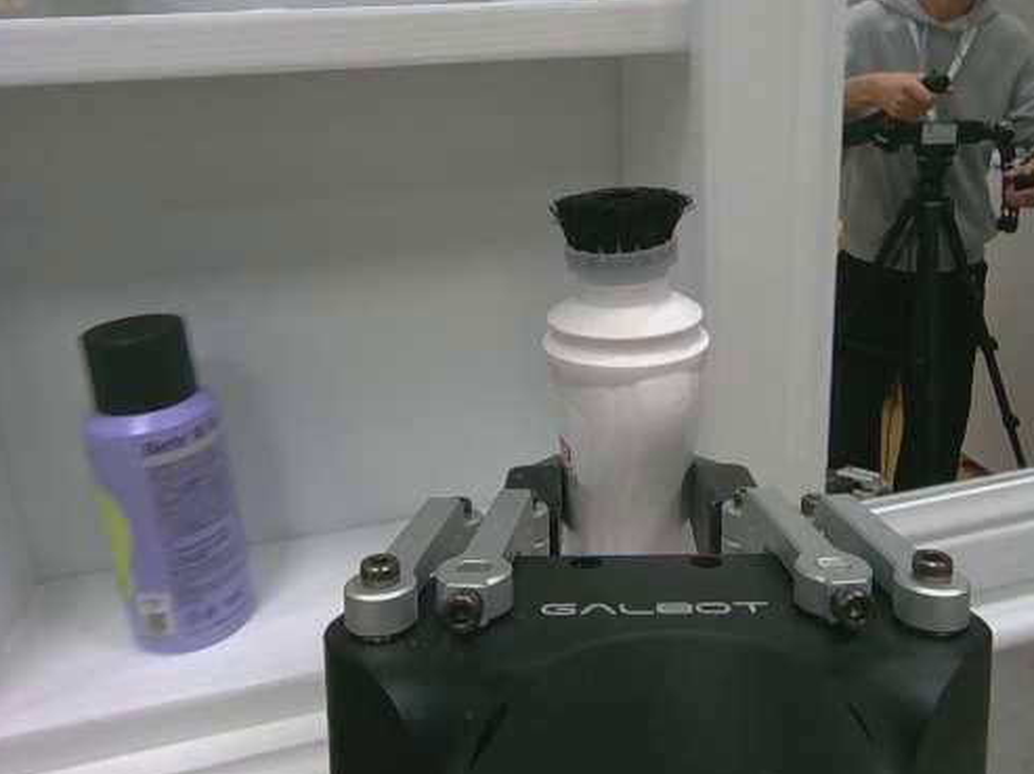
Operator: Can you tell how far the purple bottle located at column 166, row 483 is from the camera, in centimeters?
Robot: The depth is 28.5 centimeters.
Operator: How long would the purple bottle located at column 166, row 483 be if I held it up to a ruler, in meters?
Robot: 0.126 meters, roughly.
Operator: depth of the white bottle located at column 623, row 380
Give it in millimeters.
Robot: Roughly 190 millimeters.
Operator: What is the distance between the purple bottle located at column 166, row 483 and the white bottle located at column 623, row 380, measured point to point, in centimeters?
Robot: Around 18.6 centimeters, point to point.
